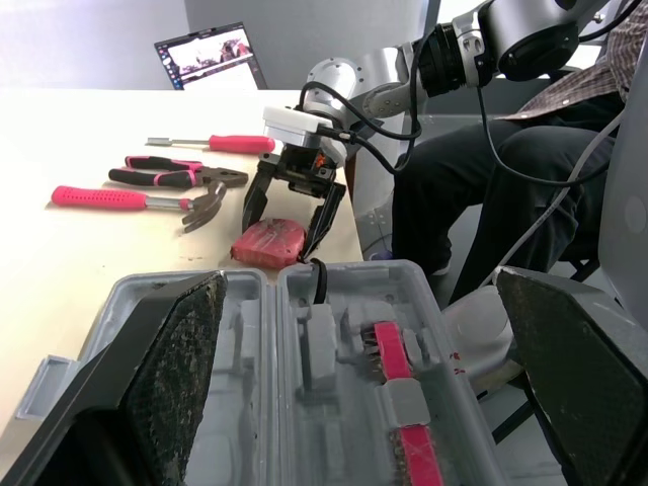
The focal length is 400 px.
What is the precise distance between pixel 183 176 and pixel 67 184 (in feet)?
0.42

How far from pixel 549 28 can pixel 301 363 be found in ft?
0.97

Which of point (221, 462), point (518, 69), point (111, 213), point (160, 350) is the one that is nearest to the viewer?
point (160, 350)

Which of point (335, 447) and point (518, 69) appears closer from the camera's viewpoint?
point (335, 447)

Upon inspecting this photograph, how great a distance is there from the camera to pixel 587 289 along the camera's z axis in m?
0.08

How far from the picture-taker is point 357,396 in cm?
24.6

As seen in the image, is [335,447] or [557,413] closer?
[557,413]

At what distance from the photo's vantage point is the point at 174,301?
0.240ft

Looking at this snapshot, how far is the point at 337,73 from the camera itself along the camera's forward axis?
14.19 inches

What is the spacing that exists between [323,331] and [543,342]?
198mm

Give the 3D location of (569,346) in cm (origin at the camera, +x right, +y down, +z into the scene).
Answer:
(4.6, 2.0, 7.5)

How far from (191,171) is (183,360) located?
400 mm

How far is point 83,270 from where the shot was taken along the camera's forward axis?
325mm

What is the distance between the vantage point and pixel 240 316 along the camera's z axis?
27.9 centimetres

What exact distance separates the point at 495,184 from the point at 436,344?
58.9cm

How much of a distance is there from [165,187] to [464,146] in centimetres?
65.4

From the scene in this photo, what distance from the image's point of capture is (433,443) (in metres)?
0.22

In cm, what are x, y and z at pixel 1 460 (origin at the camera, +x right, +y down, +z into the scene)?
(-17.2, 11.4, 20.8)

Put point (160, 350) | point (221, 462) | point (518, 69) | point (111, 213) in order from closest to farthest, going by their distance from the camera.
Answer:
1. point (160, 350)
2. point (221, 462)
3. point (518, 69)
4. point (111, 213)

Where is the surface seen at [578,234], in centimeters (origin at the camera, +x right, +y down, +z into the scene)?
(49.7, -1.7, 78.8)

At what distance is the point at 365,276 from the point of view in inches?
12.67

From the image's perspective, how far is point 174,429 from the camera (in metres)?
0.07
